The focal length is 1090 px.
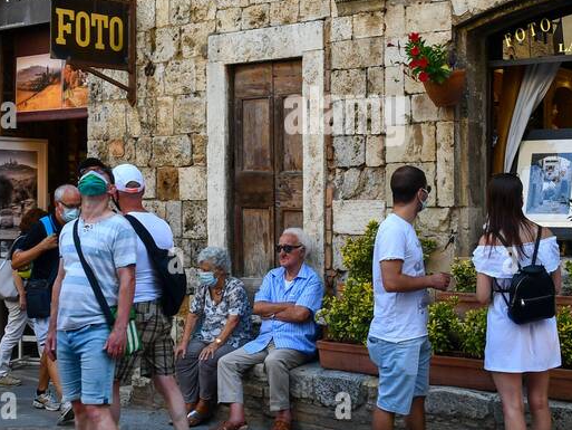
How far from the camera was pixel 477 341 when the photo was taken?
21.8 feet

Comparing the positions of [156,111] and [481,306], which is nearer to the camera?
[481,306]

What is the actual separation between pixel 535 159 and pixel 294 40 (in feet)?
7.09

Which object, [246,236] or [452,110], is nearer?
[452,110]

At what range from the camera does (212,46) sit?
9.11m

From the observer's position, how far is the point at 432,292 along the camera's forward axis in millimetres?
7349

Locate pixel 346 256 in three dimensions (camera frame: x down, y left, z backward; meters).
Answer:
(0.30, -0.44, -7.97)

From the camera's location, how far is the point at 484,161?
7.76 meters

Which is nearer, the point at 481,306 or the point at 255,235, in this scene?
the point at 481,306

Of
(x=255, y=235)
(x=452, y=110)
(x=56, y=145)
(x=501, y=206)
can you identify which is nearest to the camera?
(x=501, y=206)

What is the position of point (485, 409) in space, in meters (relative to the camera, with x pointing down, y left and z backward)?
(1.14, -1.18, -6.45)

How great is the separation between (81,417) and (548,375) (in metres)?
2.47

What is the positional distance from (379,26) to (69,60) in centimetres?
272

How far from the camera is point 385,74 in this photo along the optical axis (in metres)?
7.96

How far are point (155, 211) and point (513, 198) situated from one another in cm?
471

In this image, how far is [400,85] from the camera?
787 centimetres

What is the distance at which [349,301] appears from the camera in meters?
7.52

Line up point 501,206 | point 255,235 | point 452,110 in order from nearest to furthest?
point 501,206 → point 452,110 → point 255,235

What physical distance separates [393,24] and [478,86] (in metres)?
0.79

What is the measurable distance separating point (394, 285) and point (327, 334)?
2.02 metres

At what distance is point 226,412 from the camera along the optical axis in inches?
322

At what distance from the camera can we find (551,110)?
7619 mm

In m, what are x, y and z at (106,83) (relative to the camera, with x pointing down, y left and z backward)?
(-1.21, 1.64, -10.06)
